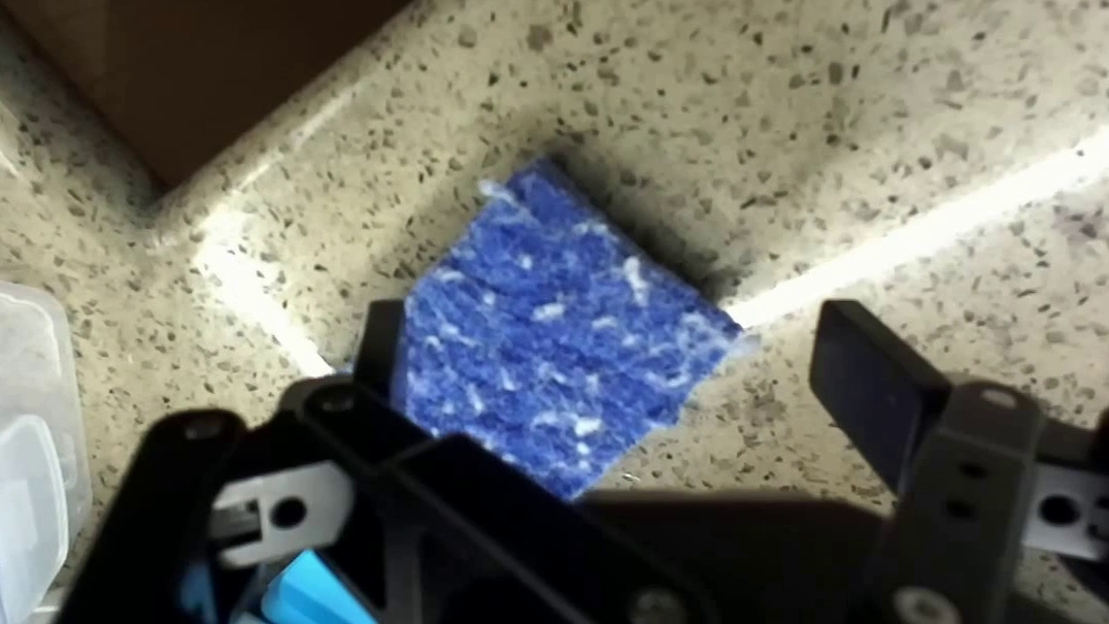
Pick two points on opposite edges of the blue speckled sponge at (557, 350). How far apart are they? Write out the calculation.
Real size: about 6.6 cm
Edges: (441, 261), (656, 427)
Size in pixels = sqrt((656 - 441)^2 + (427 - 261)^2) = 272 px
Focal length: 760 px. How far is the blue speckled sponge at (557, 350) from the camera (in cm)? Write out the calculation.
Distance = focal length * real size / size in pixels = 760 * 6.6 / 272 = 18.4 cm
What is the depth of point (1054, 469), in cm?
11.0
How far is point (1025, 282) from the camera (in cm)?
17.5
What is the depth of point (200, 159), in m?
0.26
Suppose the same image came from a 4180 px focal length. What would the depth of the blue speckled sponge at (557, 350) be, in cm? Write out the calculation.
Distance = focal length * real size / size in pixels = 4180 * 6.6 / 272 = 101.4 cm
